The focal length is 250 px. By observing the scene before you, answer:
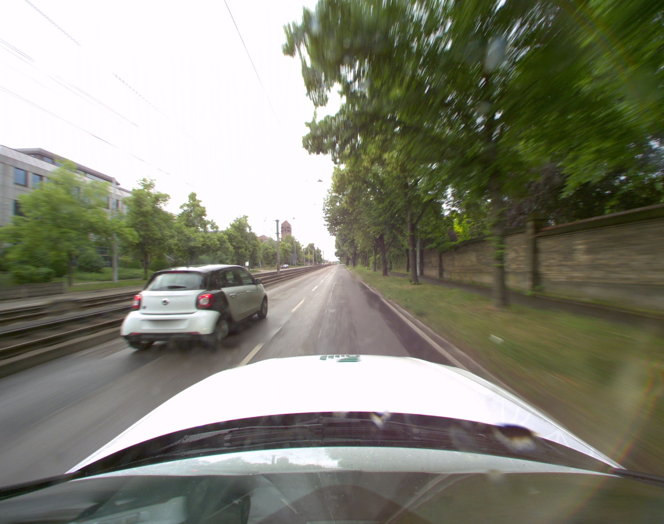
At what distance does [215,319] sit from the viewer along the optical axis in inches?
170

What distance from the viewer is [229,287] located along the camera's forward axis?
506 centimetres

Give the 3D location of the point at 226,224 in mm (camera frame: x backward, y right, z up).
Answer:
(-47170, -21018, 6772)

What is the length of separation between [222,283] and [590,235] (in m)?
10.2

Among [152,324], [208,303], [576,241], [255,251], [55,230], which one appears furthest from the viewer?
[255,251]

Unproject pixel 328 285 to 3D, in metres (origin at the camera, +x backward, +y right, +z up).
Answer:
(-16.06, -0.56, -1.58)

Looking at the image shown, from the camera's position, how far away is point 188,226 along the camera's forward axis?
3414 centimetres

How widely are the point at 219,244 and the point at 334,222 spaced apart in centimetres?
2238

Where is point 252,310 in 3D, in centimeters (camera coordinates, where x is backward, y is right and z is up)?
(-601, -204, -119)

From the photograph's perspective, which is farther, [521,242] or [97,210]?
[97,210]

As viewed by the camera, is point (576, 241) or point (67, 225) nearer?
point (576, 241)

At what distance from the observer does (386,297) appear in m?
9.55

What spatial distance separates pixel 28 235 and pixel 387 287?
23.3 m

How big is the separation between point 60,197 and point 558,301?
90.5 feet

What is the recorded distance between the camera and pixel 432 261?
20.1 meters

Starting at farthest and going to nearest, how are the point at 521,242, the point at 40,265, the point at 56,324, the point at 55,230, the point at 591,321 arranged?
the point at 40,265 → the point at 55,230 → the point at 521,242 → the point at 56,324 → the point at 591,321

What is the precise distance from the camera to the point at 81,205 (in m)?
20.2

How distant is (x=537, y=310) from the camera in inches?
235

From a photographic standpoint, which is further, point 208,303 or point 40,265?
point 40,265

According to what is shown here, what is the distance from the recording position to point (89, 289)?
1862cm

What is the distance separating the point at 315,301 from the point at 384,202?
742cm

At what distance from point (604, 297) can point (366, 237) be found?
77.6ft

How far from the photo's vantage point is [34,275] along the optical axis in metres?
19.8
